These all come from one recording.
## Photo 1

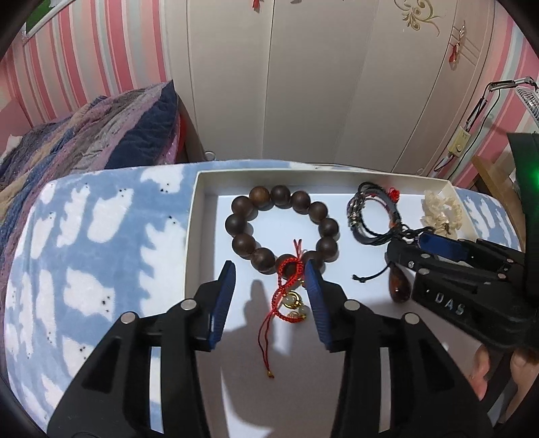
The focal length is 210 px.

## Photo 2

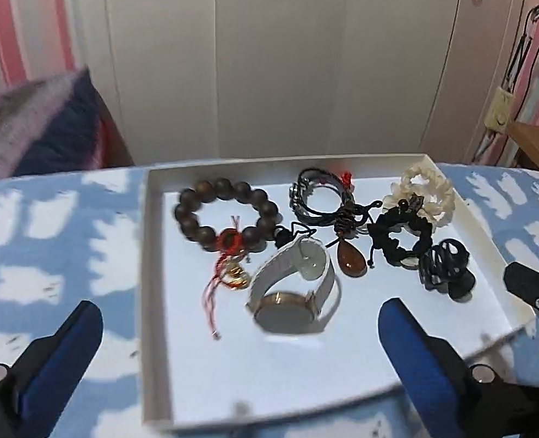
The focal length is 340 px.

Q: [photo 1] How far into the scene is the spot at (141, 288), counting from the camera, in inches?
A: 5.6 inches.
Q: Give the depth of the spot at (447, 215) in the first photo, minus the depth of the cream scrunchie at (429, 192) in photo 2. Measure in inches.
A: -6.1 inches.
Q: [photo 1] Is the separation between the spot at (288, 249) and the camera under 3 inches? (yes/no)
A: No.
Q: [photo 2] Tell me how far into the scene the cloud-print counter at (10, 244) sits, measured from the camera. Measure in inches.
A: 10.3 inches.
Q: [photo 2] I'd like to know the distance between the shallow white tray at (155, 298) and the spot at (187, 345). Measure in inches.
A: 1.8 inches.
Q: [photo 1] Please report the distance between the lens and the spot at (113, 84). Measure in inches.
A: 39.8 inches.
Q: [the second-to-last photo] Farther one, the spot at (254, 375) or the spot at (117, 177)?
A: The spot at (117, 177).
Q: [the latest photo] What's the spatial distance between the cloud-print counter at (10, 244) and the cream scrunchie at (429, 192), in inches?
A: 17.7 inches.
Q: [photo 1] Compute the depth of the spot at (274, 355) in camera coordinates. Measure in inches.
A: 5.0 inches.
